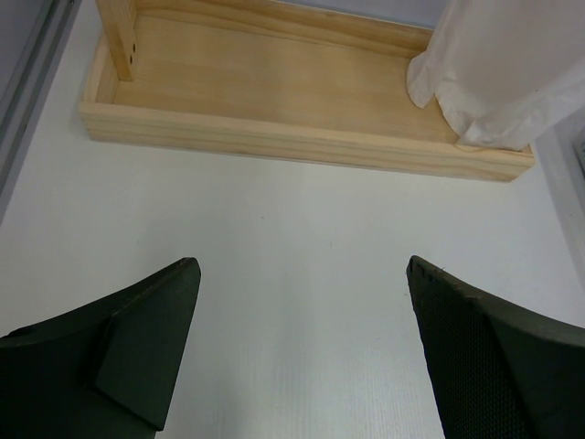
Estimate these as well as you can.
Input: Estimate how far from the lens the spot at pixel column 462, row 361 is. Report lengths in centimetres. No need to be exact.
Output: Approx. 10 centimetres.
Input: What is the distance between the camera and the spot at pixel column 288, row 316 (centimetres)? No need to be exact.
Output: Approx. 38 centimetres.
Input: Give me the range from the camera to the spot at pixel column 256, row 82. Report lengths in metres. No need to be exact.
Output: Approx. 0.50 metres.
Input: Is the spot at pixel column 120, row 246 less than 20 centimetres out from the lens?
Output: No.
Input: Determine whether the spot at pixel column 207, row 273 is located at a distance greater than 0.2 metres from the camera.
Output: Yes.
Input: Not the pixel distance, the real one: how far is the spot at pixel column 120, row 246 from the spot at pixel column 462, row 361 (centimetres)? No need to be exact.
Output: Approx. 36 centimetres.
